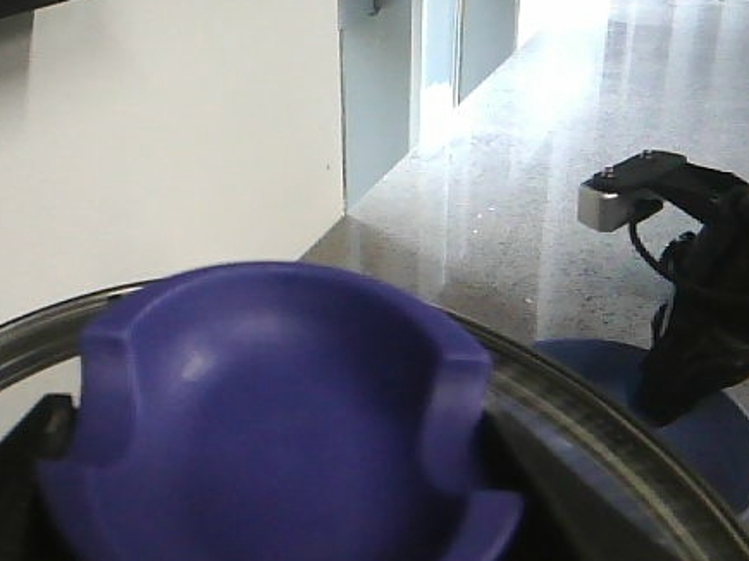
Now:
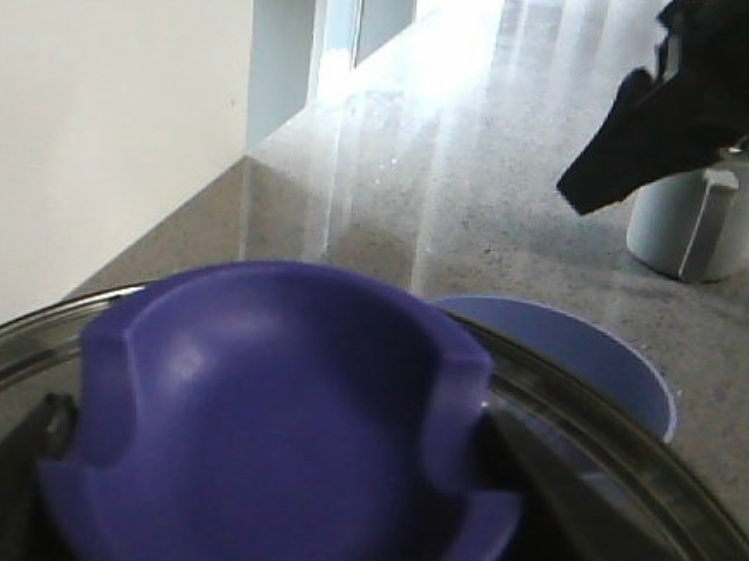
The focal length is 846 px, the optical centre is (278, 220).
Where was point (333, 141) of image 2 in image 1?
[429, 193]
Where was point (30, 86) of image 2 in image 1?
[137, 185]
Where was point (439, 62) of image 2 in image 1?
[537, 99]
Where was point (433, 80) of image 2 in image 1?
[530, 118]
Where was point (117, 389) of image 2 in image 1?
moved
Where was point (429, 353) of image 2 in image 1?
on the gripper
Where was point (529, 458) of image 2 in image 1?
on the gripper
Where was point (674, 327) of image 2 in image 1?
out of view
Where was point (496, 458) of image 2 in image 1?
on the gripper
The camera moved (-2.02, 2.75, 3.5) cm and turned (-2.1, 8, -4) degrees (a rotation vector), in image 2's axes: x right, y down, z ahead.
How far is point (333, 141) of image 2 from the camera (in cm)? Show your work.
Match in image 1: (429, 193)
Lens distortion: small
Without the rotation = (429, 193) rotated by (2.1, -8, 4) degrees = (312, 169)
Parallax in y = 169 - 141 = 28 px
Pixels from centre = 169 - 220 = -51 px
Depth = (focal length × move down - pixels from centre × move ahead) / parallax = (846 × 2.75 - (-51) × 3.5) / 28 = (2326.5 - (-178.5)) / 28 = 2505 / 28 = 89.5 cm
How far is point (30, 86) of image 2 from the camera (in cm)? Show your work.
Match in image 1: (137, 185)
Lens distortion: small
Without the rotation = (137, 185) rotated by (2.1, -8, 4) degrees = (15, 138)
Parallax in y = 138 - 86 = 52 px
Pixels from centre = 138 - 220 = -82 px
Depth = (focal length × move down - pixels from centre × move ahead) / parallax = (846 × 2.75 - (-82) × 3.5) / 52 = (2326.5 - (-287)) / 52 = 2613.5 / 52 = 50.3 cm
